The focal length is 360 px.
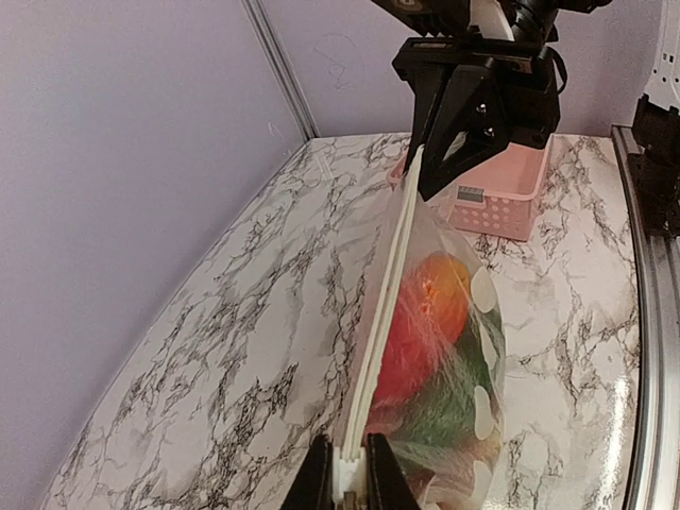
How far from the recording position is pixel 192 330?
1.730ft

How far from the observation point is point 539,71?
157 millimetres

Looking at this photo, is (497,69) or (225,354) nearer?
(497,69)

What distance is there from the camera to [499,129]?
0.196 metres

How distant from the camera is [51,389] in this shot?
0.424 meters

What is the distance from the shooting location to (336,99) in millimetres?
811

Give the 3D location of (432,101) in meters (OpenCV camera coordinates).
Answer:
(0.048, -0.089, 0.182)

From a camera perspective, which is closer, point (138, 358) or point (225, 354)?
point (225, 354)

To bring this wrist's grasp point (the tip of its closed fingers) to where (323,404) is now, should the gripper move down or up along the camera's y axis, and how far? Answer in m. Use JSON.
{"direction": "down", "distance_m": 0.104}

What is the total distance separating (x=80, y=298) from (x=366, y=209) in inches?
19.90

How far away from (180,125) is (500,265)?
603 millimetres

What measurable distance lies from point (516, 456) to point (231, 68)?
82.9 cm

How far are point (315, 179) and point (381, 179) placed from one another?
0.155m

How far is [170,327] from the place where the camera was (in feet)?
1.809

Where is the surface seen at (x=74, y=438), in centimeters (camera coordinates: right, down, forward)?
(-46.4, 30.1, 43.8)

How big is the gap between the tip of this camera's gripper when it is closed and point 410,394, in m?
0.060

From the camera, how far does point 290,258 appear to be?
570 mm

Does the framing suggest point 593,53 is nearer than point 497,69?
No

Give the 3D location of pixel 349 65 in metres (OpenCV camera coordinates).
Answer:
(0.005, -0.442, 0.725)

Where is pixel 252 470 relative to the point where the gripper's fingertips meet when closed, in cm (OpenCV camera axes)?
(-10.5, 17.6, 24.7)

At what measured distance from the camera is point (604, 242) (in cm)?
38.7

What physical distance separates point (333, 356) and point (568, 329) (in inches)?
10.74

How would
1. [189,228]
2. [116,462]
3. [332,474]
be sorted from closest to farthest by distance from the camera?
1. [332,474]
2. [116,462]
3. [189,228]

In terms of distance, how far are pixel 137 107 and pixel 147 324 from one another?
0.392 metres

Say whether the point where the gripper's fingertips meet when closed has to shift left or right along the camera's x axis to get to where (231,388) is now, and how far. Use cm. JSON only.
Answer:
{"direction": "left", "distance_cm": 15.1}

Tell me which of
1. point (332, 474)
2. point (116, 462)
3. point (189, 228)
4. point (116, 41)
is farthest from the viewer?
point (189, 228)

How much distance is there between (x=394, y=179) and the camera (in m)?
0.479
